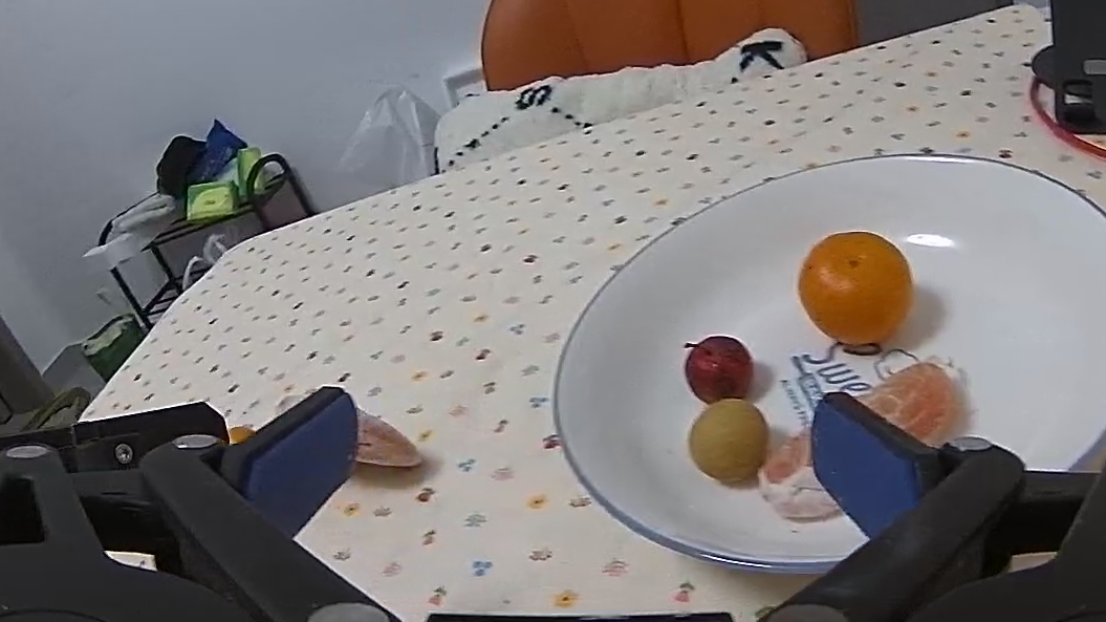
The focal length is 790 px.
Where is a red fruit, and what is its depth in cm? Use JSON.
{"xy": [718, 369], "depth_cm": 27.2}
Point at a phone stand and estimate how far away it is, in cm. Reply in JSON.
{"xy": [1099, 44], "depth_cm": 34.9}
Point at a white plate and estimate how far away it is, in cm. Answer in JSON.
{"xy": [1031, 233], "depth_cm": 26.2}
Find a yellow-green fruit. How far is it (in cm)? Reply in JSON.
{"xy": [729, 440], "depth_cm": 23.7}
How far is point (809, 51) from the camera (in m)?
0.718
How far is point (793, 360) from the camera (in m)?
0.287
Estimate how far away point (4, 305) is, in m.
2.276
